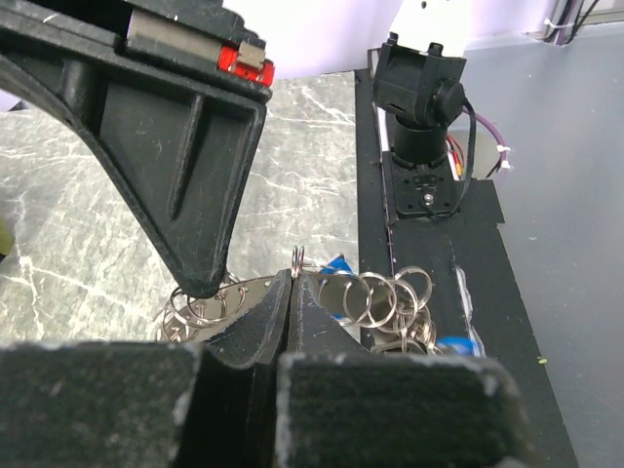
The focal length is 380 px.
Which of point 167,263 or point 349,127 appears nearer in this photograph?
point 167,263

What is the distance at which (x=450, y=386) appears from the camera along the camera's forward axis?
0.032 metres

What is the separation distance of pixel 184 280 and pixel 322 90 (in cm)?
54.3

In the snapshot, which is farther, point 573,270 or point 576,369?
point 573,270

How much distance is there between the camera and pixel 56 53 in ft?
0.397

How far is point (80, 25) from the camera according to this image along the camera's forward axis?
118mm

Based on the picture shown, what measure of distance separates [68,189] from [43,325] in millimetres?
230

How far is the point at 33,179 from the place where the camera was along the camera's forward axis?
1.952 ft

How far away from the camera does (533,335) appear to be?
0.334 metres

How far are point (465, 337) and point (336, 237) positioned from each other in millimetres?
171

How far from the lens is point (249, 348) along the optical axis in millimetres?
77

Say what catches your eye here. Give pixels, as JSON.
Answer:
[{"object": "keyring", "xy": [382, 298]}]

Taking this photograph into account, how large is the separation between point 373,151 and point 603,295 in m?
0.302

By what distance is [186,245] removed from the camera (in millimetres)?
150

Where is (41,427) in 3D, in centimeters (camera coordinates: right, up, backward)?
(-2.1, -1.5, -3.0)

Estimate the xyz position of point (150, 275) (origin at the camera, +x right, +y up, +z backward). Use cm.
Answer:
(-18.7, -4.6, -44.4)

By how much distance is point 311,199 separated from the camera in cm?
47.8

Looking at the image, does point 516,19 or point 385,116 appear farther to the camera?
point 516,19
